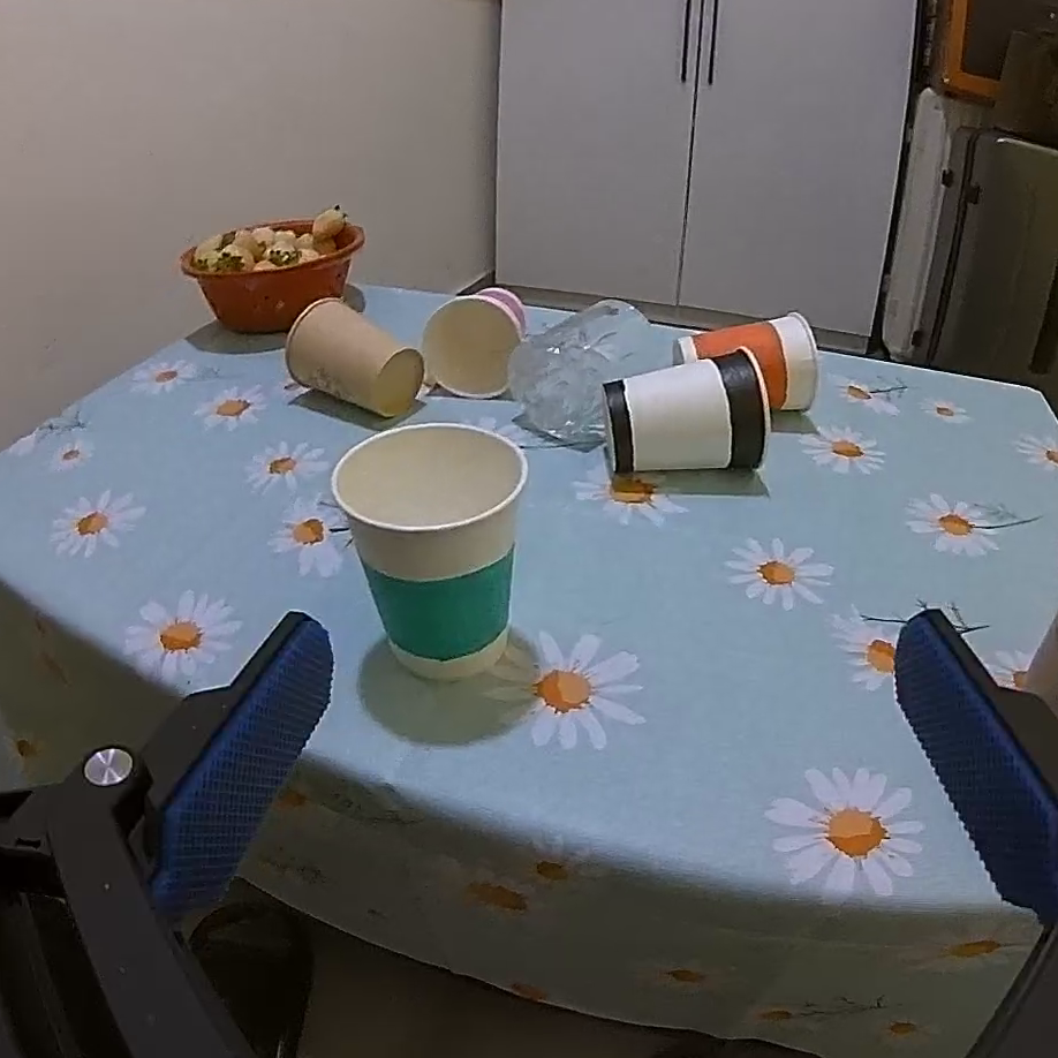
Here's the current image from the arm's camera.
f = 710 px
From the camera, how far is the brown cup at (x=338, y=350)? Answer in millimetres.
464 mm, roughly.
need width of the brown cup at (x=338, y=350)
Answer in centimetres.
I'd put it at 6 cm.
